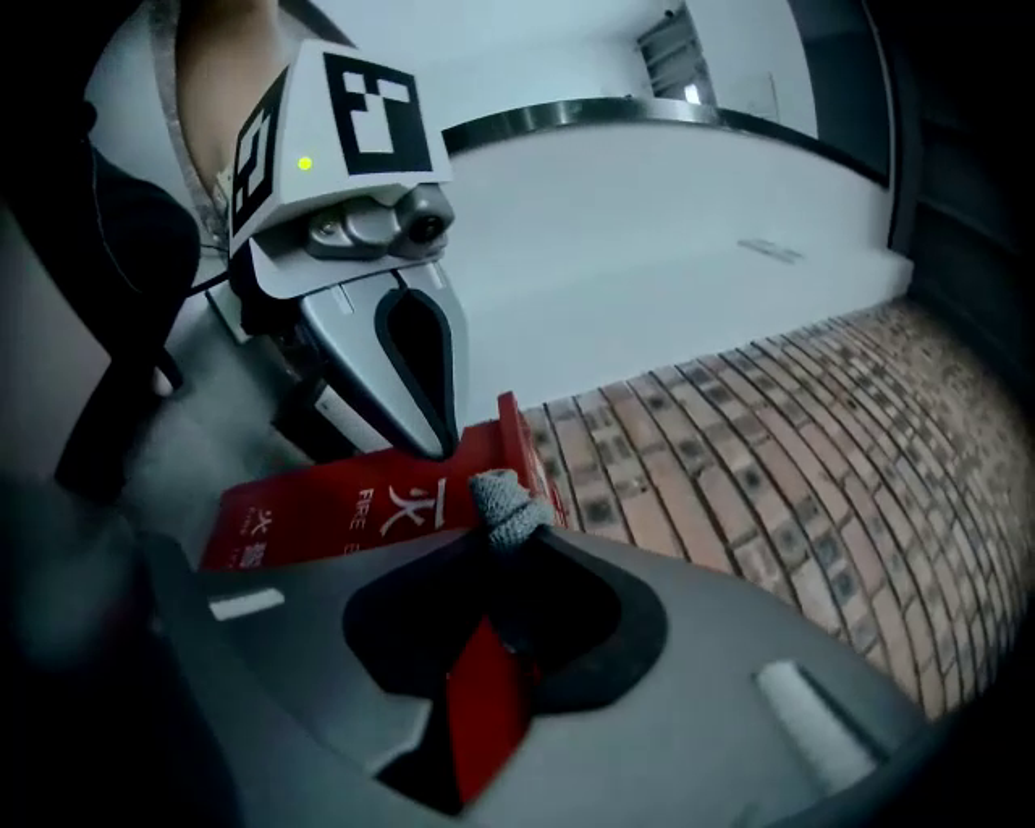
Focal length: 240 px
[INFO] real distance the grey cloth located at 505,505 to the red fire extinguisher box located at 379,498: 15.7cm
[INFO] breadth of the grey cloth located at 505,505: 2.7cm
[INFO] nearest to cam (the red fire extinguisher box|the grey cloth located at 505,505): the grey cloth
